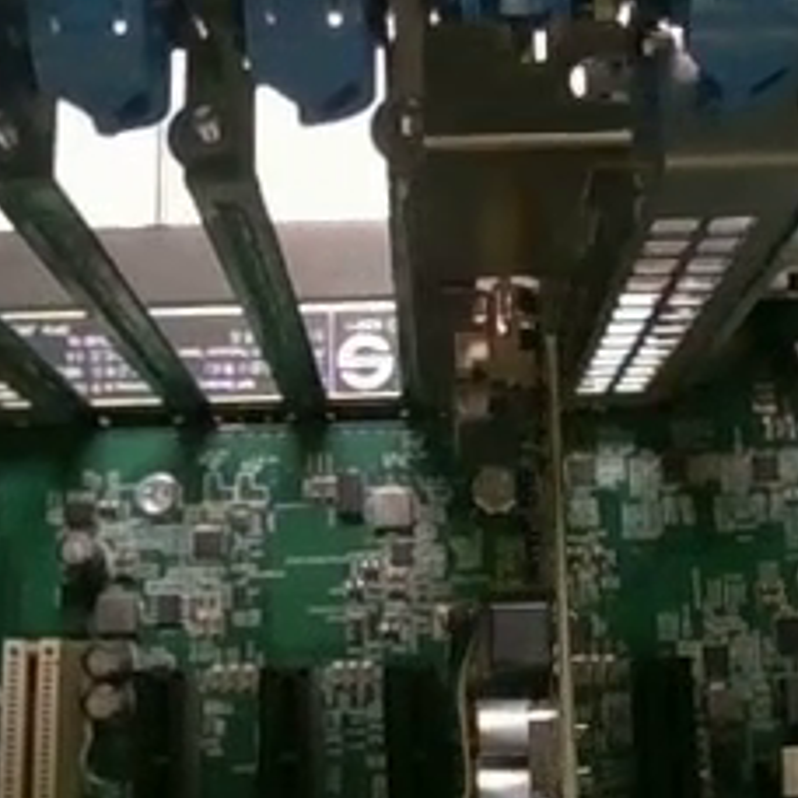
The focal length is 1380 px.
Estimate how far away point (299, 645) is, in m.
0.233
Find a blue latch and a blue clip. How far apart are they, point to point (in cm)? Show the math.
Blue latch: pixel (99, 33), depth ~ 12.6 cm
Blue clip: pixel (309, 15), depth ~ 12.6 cm
Offset in the image plane ~ 1.9 cm
Depth offset = 12.6 - 12.6 = 0.0 cm
Distance = sqrt(offset in the image plane**2 + depth offset**2) = sqrt(1.9**2 + 0.0**2) = 1.9 cm
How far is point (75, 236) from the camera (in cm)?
15.5
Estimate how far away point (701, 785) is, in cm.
22.5
